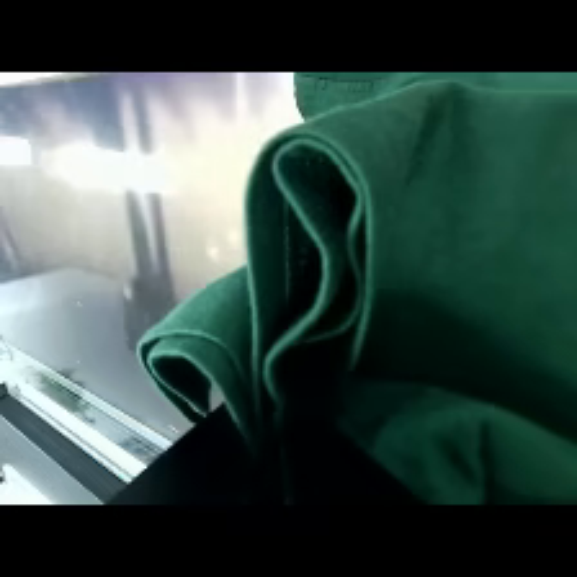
Comparing the spot at pixel <176, 477> with the spot at pixel <258, 395>, the object at greater depth is the spot at pixel <258, 395>.
The spot at pixel <266, 408> lies at roughly 0.133 m from the camera.
The direct distance between the spot at pixel <266, 408> and the spot at pixel <176, 477> works out to 0.032 m.
